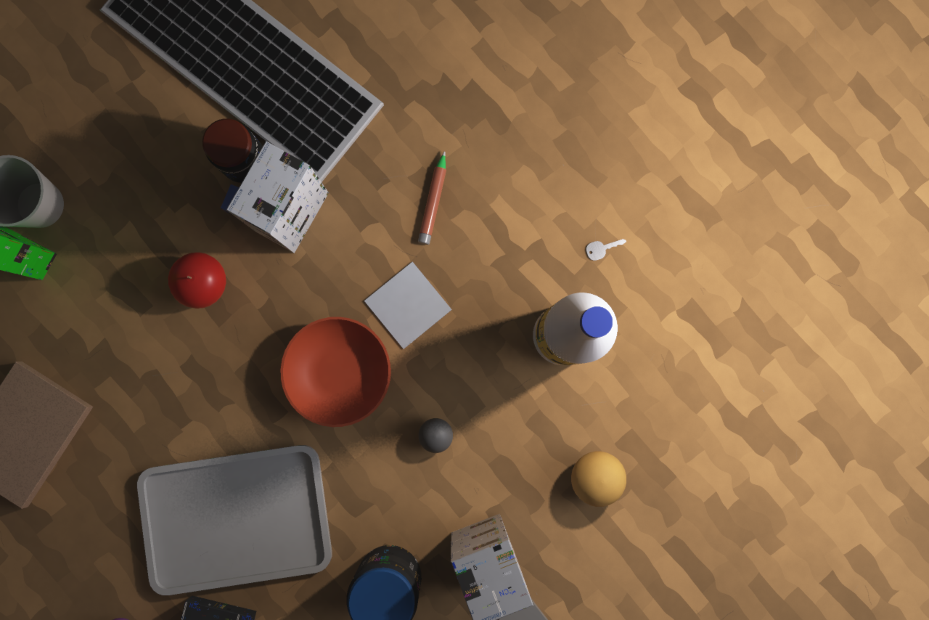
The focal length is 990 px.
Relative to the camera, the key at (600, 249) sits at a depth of 1.26 metres.
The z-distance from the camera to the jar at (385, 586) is 1.08 metres.
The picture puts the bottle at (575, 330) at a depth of 1.00 metres.
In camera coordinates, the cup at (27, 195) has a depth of 1.25 metres.
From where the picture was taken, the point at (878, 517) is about 1.24 metres away.
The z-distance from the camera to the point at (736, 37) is 1.28 metres.
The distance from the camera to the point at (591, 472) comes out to 1.18 metres.
